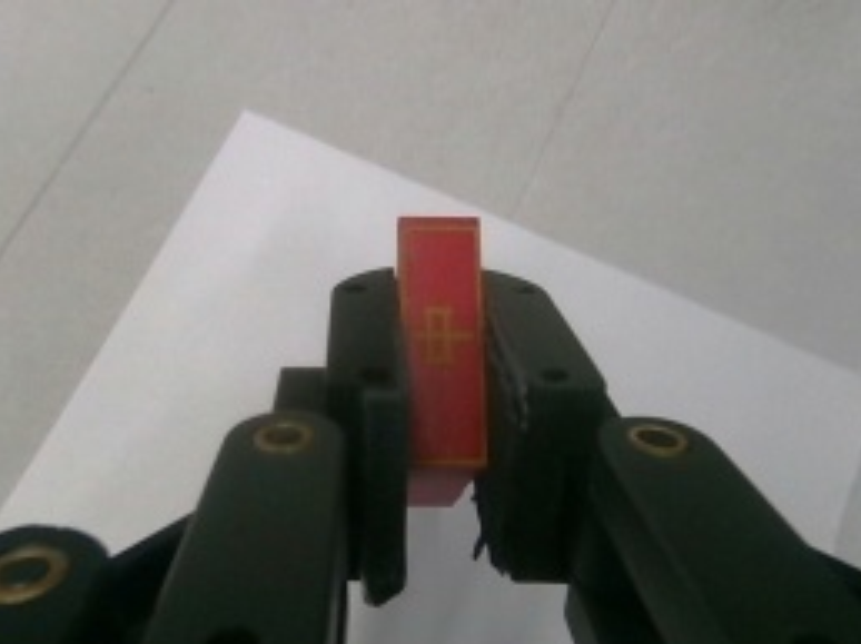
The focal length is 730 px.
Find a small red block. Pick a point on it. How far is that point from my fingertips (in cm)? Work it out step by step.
Where the fingertips would meet: pixel (412, 369), depth ~ 10.8 cm
Small red block: pixel (442, 355), depth ~ 10.5 cm
Ahead = object depth - fingertip depth = 10.5 - 10.8 = -0.3 cm
Right of the fingertips ~ 0.4 cm
Down from the fingertips ~ -0.2 cm
Straight-line distance = sqrt(ahead**2 + right**2 + down**2) = sqrt((-0.3)**2 + 0.4**2 + (-0.2)**2) = 0.5 cm
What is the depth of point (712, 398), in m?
0.147
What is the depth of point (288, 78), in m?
0.162
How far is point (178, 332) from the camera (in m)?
0.145
